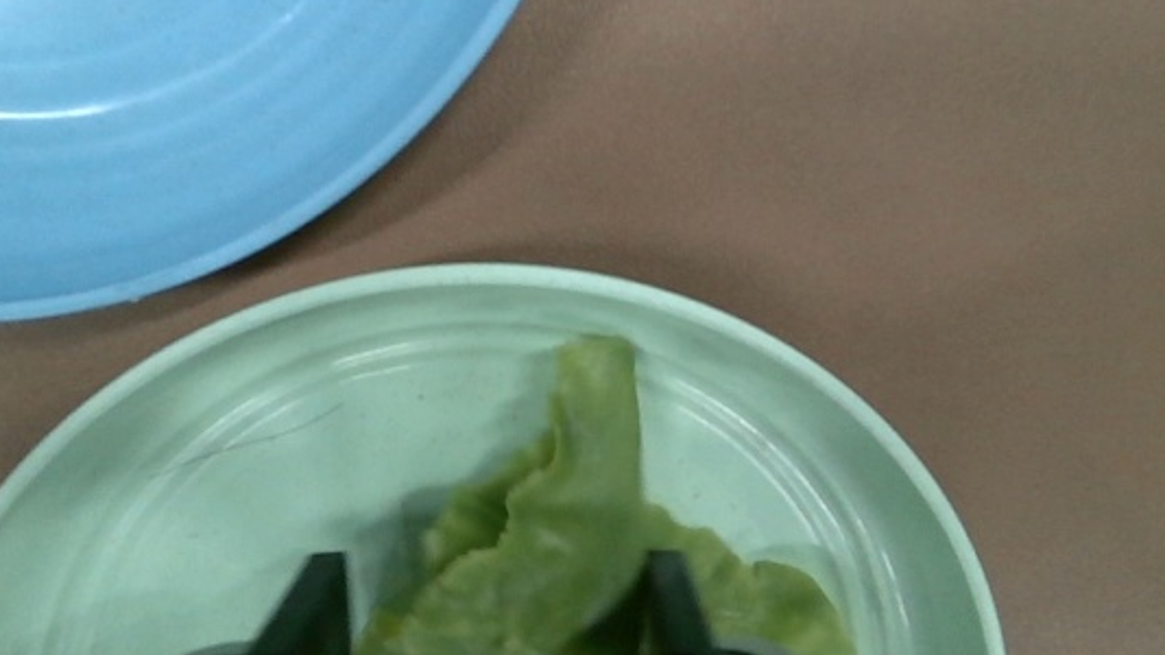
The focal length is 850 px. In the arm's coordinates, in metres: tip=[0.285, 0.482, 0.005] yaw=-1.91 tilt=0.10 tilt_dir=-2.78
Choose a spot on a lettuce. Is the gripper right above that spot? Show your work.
Lettuce: at (548, 603)
Where the gripper would land: (497, 586)
Offset right in the picture ~ 0.008 m
Offset up in the picture ~ 0.006 m (measured in the arm's xy plane; from this camera angle, the point appears below the landing spot)
Picture right, in the arm's axes = (cos(yaw), sin(yaw)) = (cos(-1.91), sin(-1.91)) = (-0.333, -0.943)
Picture up, in the arm's axes = (-sin(yaw), cos(yaw)) = (0.943, -0.333)
Move = offset right * picture right + offset up * picture up = 0.008 * (-0.333, -0.943) + 0.006 * (0.943, -0.333) = (0.003, -0.010) m
Target = tip + move = (0.285, 0.482) + (0.003, -0.010) = (0.288, 0.472) m
Length of the move = sqrt(0.003**2 + (-0.010)**2) = 0.010 m
Lined up (within 0.02 m)? 0.010 < 0.02, so yes
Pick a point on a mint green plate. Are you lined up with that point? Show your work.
Mint green plate: at (199, 494)
Where the gripper would land: (497, 586)
Offset right in the picture ~ -0.057 m
Offset up in the picture ~ 0.019 m
Picture right, in the arm's axes = (cos(yaw), sin(yaw)) = (cos(-1.91), sin(-1.91)) = (-0.333, -0.943)
Picture up, in the arm's axes = (-sin(yaw), cos(yaw)) = (0.943, -0.333)
Move = offset right * picture right + offset up * picture up = -0.057 * (-0.333, -0.943) + 0.019 * (0.943, -0.333) = (0.037, 0.047) m
Target = tip + move = (0.285, 0.482) + (0.037, 0.047) = (0.322, 0.529) m
Length of the move = sqrt(0.037**2 + 0.047**2) = 0.060 m
Lined up (within 0.02 m)? 0.060 >= 0.02, so no
